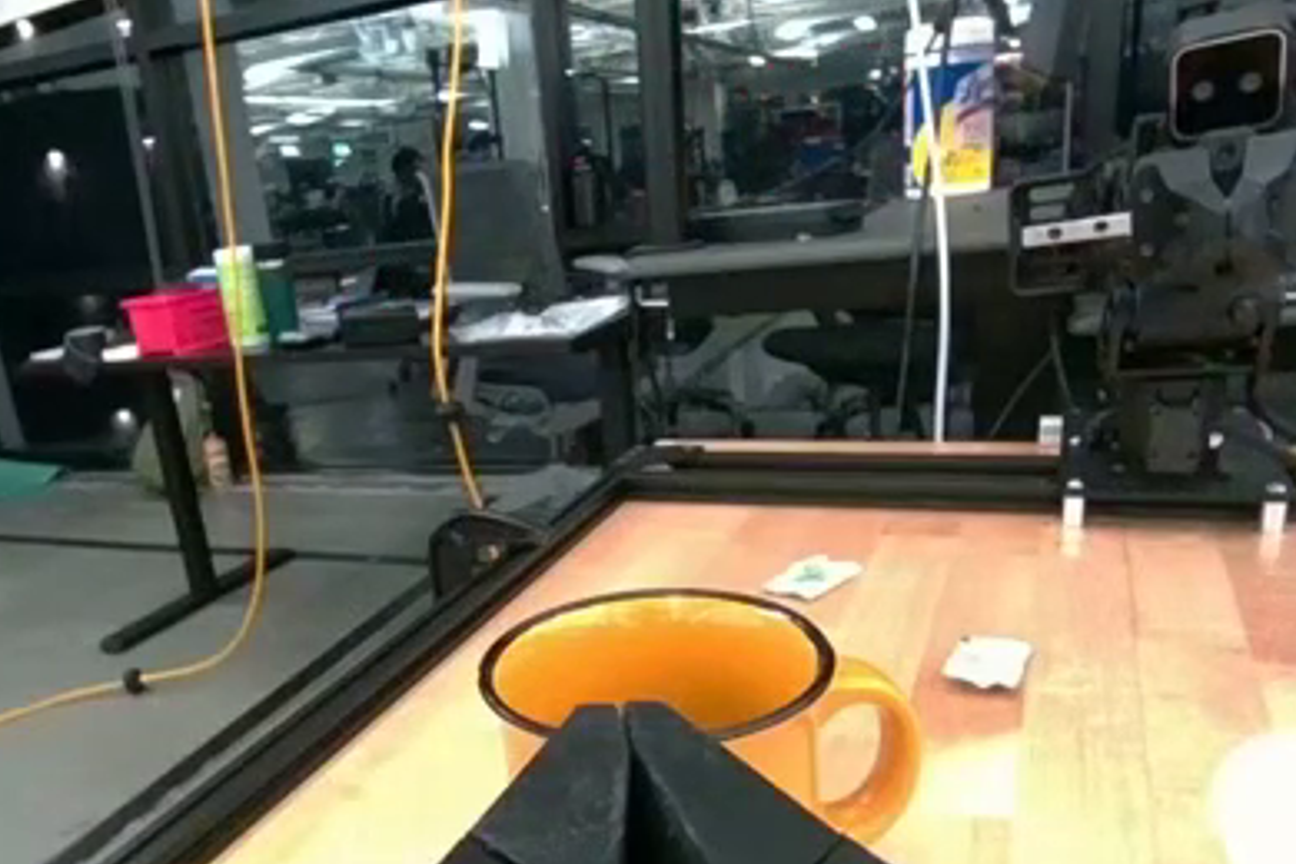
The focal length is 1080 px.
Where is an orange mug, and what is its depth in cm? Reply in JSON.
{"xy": [719, 656], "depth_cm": 38.5}
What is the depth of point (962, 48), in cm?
135.8
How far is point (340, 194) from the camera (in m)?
3.896
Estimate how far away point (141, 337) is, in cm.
256.8
